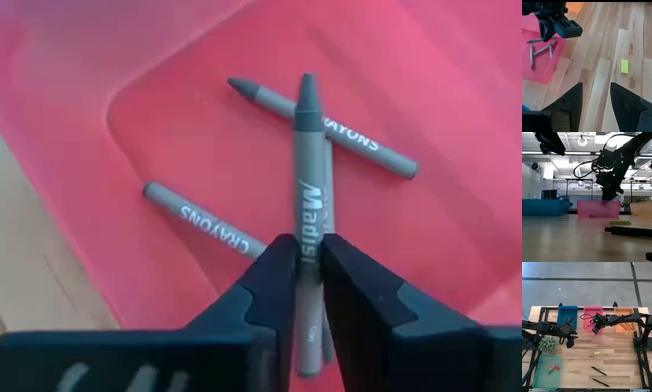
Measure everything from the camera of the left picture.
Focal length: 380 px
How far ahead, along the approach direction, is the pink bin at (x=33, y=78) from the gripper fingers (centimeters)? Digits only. 8.0
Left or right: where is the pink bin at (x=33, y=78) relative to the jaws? left
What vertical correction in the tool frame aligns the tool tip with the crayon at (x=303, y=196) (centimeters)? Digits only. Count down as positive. -1.7
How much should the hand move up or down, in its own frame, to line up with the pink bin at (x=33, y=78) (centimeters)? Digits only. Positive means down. -4.1
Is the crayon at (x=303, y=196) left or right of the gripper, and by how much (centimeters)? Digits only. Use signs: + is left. 0.3
